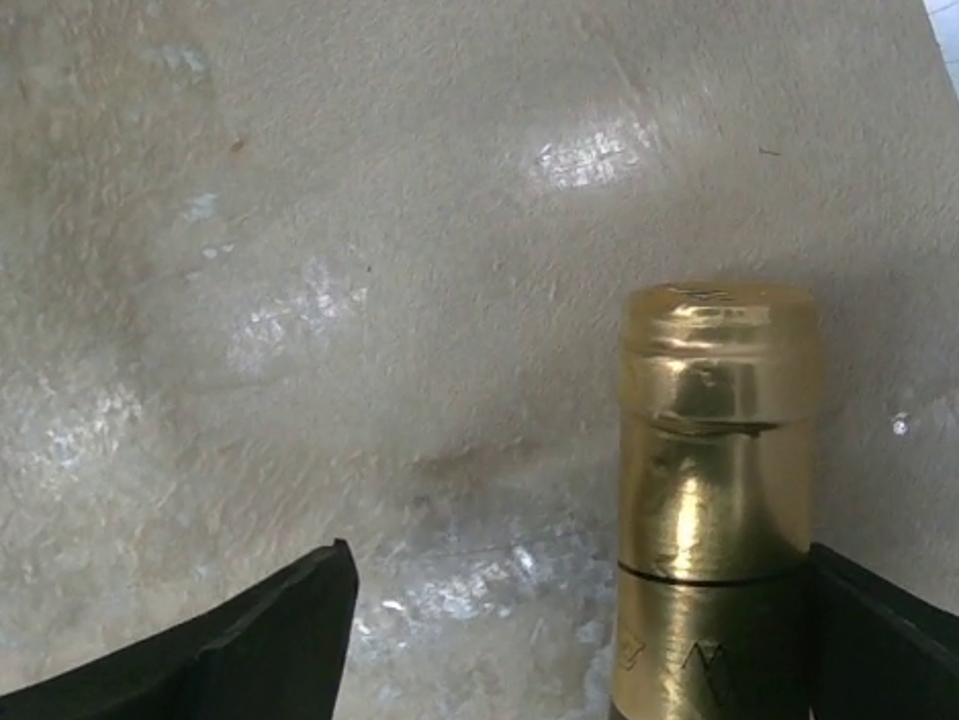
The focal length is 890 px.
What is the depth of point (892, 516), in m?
0.156
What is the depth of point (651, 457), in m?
0.124
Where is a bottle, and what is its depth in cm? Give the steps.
Position in the image: (722, 338)
Edge pixels: (617, 551), (805, 563)
Apparent size = sqrt((805 - 617)^2 + (563 - 551)^2) = 188 px
Real size: about 2.7 cm
Distance from the camera = focal length * real size / apparent size = 890 * 2.7 / 188 = 12.8 cm
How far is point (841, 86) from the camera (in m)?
0.138
